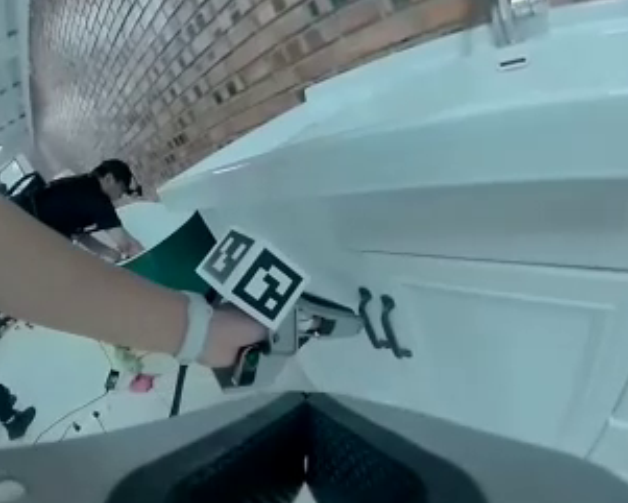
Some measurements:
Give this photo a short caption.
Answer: Reaching toward white cabinet handles
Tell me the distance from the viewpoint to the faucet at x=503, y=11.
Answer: about 38.5 centimeters
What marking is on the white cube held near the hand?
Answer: It has black, blocky square marker patterns on its white faces.
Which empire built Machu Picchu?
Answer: The Inca Empire
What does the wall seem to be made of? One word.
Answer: Brick
